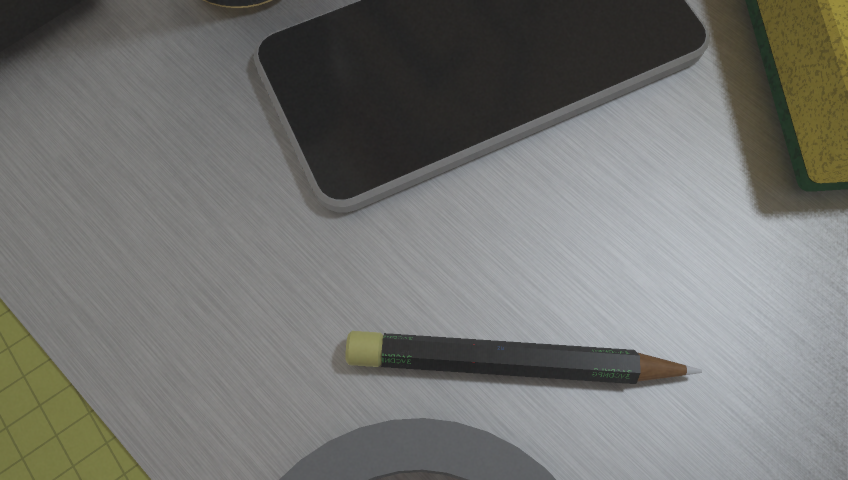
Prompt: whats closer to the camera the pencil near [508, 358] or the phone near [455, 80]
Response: In the comparison between the pencil near [508, 358] and the phone near [455, 80], the closer to the camera is the pencil.

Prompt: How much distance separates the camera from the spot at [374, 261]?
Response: The spot at [374, 261] has a depth from the camera of 23.1 centimetres.

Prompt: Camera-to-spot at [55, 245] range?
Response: Measured from the camera, the spot at [55, 245] is 23.2 centimetres away.

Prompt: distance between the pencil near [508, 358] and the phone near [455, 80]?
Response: The pencil near [508, 358] and the phone near [455, 80] are 10.1 centimetres apart.

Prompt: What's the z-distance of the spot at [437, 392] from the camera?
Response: Measured from the camera, the spot at [437, 392] is 21.7 centimetres away.

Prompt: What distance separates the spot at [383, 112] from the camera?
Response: The spot at [383, 112] has a depth from the camera of 24.1 centimetres.

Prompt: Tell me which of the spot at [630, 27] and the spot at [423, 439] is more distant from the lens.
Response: When the spot at [630, 27] and the spot at [423, 439] are compared by camera distance, the farther is the spot at [630, 27].

